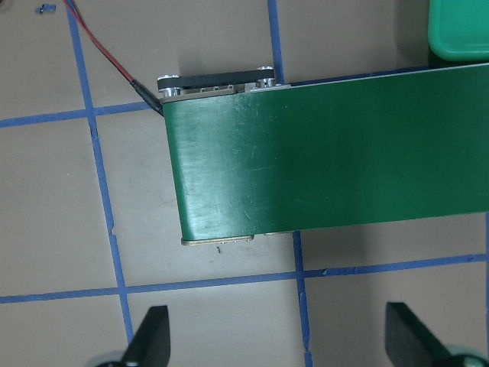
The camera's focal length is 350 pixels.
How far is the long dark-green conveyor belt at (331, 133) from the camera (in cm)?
36.0
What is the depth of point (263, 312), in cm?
47.4
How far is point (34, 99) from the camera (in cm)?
44.3
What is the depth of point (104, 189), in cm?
45.7
